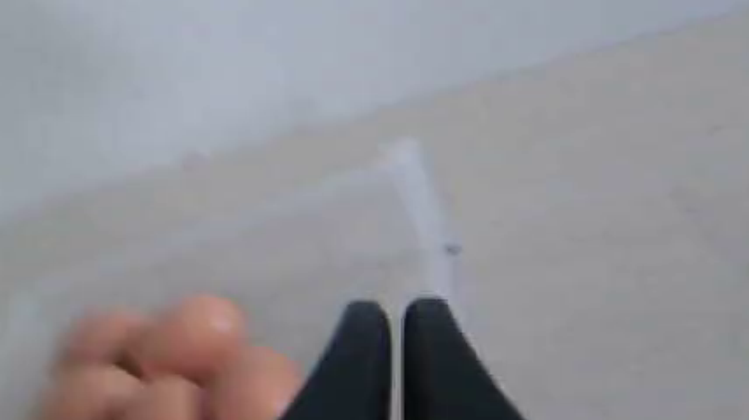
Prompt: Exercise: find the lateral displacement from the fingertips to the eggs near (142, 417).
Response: Left: 4.5 inches

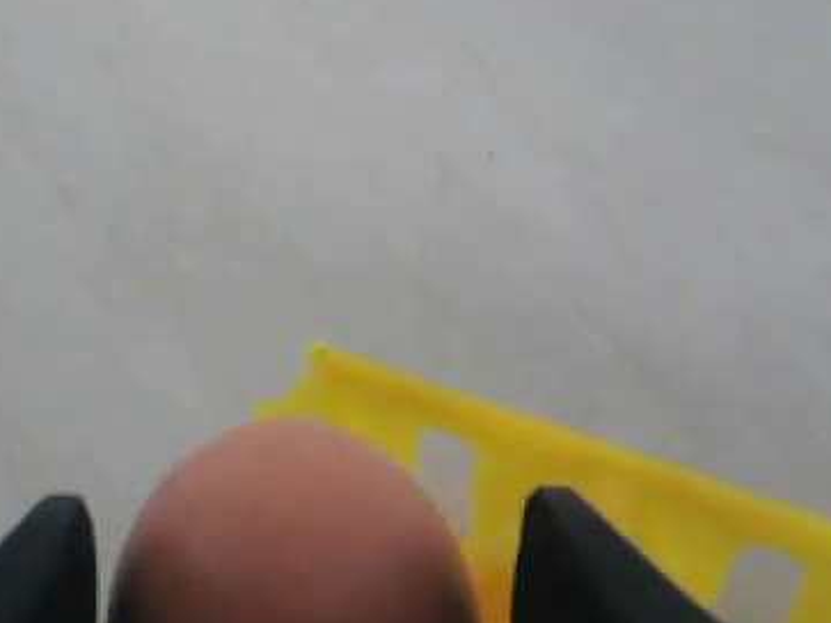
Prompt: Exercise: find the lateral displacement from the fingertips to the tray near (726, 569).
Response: Right: 2.7 inches

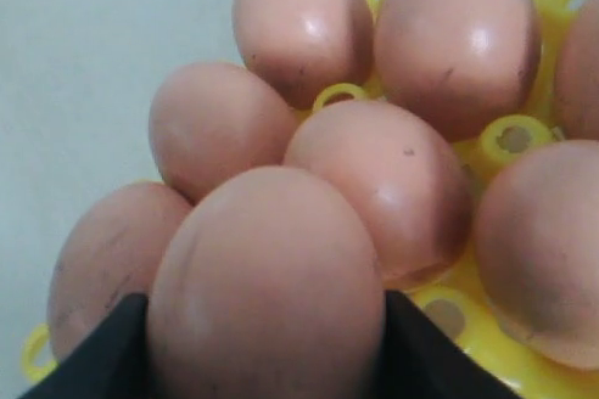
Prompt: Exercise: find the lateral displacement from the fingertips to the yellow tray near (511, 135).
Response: Right: 2.4 inches

